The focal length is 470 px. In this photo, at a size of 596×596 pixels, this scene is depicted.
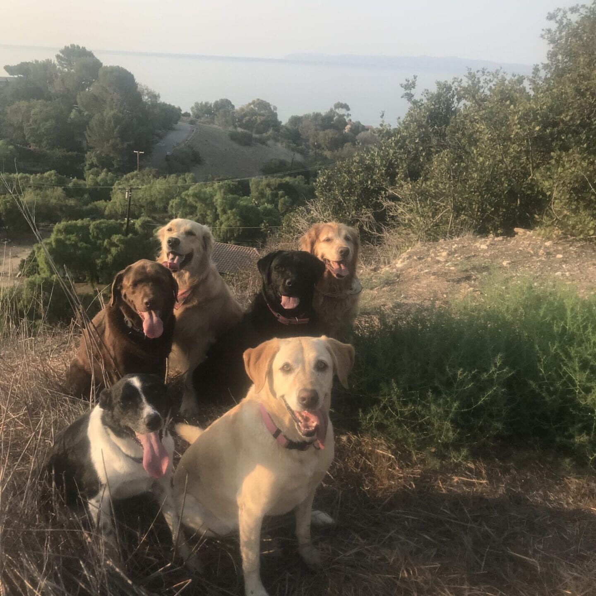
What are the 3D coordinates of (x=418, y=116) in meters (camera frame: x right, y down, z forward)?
(4.24, -6.39, 16.72)

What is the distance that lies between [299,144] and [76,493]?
69.7 meters

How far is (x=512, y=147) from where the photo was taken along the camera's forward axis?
11.1 metres

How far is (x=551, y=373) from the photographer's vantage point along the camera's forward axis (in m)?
3.41

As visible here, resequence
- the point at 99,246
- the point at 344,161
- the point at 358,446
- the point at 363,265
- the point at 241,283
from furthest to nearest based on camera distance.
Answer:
the point at 99,246 → the point at 344,161 → the point at 363,265 → the point at 241,283 → the point at 358,446

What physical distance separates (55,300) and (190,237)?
31.7ft

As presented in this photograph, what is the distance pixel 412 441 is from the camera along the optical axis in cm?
342

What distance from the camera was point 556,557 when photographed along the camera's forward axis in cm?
286

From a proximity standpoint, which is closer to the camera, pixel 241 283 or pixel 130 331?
pixel 130 331

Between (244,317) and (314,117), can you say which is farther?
(314,117)

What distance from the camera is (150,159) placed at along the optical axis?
181ft

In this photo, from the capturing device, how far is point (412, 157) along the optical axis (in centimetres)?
1633

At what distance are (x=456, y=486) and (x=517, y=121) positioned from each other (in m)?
9.97

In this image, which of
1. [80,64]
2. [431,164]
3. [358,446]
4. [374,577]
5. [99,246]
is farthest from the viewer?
[80,64]

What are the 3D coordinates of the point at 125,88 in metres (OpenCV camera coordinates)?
(-22.22, -26.90, 60.91)

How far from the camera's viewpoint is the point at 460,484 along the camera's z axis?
335cm

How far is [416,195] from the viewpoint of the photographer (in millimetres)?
13430

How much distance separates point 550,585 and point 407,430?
1188mm

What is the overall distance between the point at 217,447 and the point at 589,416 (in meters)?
2.64

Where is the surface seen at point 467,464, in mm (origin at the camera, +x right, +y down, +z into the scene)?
(1243, 1218, 3465)

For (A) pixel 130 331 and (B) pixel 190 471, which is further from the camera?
(A) pixel 130 331

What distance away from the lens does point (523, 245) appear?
937cm

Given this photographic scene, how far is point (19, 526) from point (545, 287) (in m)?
4.67
